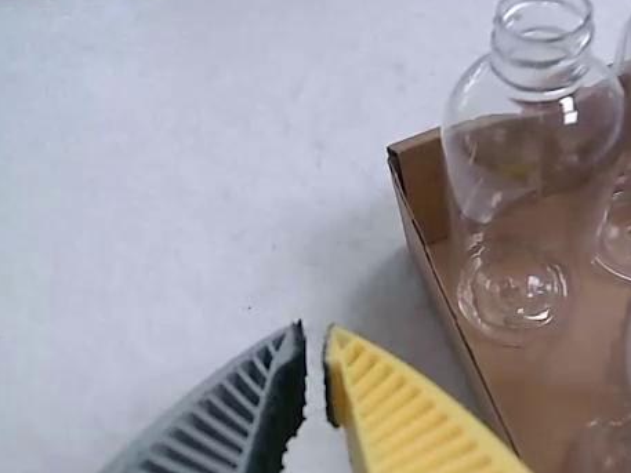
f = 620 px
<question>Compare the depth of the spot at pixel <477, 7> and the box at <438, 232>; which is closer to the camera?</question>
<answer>the box at <438, 232></answer>
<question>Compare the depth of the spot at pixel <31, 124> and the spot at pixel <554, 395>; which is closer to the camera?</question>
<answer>the spot at pixel <554, 395></answer>
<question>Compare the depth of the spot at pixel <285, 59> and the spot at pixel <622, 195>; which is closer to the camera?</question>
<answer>the spot at pixel <622, 195></answer>
